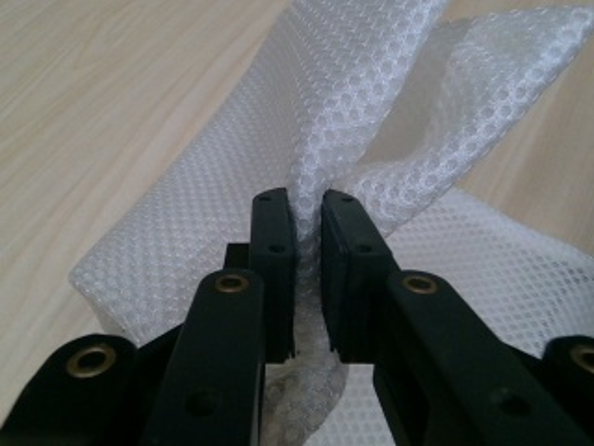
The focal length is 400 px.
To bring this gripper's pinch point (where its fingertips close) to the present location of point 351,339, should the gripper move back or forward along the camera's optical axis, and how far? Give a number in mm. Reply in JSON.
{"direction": "back", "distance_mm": 28}

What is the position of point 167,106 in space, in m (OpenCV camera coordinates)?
(-0.072, -0.065, 0.221)

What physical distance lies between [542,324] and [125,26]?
0.277 meters

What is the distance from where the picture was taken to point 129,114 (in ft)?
0.712

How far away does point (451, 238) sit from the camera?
197 millimetres

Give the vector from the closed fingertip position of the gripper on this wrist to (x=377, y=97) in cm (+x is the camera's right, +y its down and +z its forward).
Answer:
(1.8, -3.7, 0.0)

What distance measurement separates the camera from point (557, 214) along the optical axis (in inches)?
8.38

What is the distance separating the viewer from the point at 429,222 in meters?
0.198

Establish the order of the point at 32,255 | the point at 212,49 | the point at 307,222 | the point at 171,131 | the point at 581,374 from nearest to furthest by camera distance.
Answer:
the point at 581,374
the point at 307,222
the point at 32,255
the point at 171,131
the point at 212,49

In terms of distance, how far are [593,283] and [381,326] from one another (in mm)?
164

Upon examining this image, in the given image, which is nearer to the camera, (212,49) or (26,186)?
(26,186)

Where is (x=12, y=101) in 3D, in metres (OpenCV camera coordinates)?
(-0.159, -0.068, 0.215)

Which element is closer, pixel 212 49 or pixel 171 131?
pixel 171 131

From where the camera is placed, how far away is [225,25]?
0.811 feet

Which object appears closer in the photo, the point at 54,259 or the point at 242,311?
the point at 242,311

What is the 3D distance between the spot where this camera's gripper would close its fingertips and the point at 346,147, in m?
0.025

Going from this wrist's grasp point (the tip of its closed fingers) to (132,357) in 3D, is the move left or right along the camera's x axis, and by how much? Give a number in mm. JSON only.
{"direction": "left", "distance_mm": 29}

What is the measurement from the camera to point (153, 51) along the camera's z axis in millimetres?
235

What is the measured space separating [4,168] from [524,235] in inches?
10.35

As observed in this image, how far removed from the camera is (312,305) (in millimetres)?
107

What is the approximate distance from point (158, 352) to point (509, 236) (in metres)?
0.183

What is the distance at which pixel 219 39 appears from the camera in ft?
0.795

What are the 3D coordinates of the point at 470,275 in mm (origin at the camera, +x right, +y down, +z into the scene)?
(80, 24, 190)

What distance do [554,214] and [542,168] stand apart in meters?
0.027

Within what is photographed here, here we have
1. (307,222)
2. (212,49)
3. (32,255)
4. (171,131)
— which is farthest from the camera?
(212,49)

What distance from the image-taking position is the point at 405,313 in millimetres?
67
